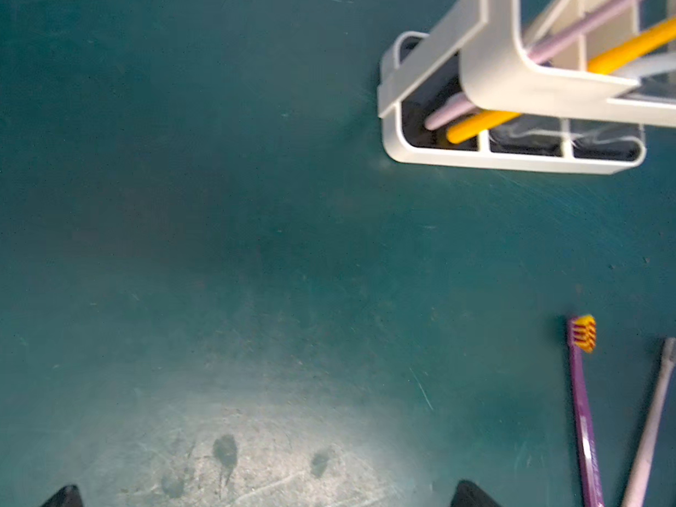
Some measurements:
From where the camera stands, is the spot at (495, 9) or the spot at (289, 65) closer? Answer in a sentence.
Of the spot at (495, 9) and the spot at (289, 65), nearest the camera position is the spot at (495, 9).
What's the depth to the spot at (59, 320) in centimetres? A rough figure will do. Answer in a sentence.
In this image, the depth of the spot at (59, 320) is roughly 19 centimeters.
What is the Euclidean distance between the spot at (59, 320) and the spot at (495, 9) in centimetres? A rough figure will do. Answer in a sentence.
The 3D distance between the spot at (59, 320) and the spot at (495, 9) comes to 27 centimeters.
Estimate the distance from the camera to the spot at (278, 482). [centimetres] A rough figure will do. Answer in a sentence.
Judging by eye, the spot at (278, 482) is 24 centimeters from the camera.
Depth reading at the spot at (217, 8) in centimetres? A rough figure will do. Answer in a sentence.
The spot at (217, 8) sits 24 centimeters from the camera.
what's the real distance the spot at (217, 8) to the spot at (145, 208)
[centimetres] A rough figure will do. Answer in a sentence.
The vector from the spot at (217, 8) to the spot at (145, 208) has a length of 13 centimeters.
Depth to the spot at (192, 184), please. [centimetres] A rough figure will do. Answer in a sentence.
From the viewpoint of this photo, the spot at (192, 184) is 23 centimeters away.
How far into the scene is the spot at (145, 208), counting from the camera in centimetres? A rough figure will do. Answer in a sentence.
The depth of the spot at (145, 208) is 21 centimeters.
